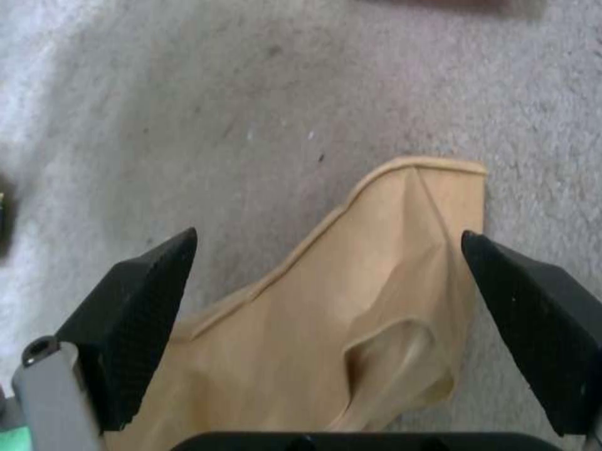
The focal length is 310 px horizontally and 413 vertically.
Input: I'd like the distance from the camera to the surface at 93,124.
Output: about 23.6 cm
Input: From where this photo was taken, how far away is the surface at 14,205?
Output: about 23.8 cm
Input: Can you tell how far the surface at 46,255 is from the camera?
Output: about 21.8 cm
